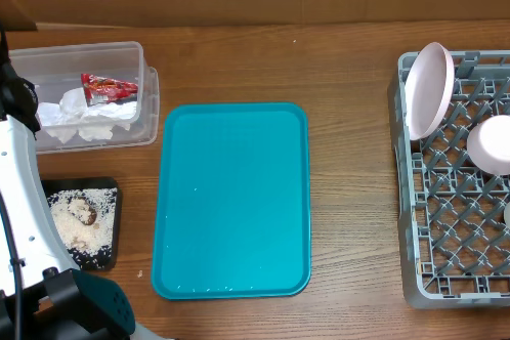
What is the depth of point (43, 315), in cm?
46.6
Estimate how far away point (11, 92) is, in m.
0.483
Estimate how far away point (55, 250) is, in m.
0.435
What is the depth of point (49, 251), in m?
0.425
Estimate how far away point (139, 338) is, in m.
0.565
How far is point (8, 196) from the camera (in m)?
0.437
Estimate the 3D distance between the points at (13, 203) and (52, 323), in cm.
12.2
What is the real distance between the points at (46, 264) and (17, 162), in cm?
11.2
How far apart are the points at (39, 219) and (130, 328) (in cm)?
14.1
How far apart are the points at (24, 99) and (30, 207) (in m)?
0.140
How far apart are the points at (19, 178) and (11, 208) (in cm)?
3.1
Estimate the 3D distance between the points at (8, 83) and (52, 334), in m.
0.260
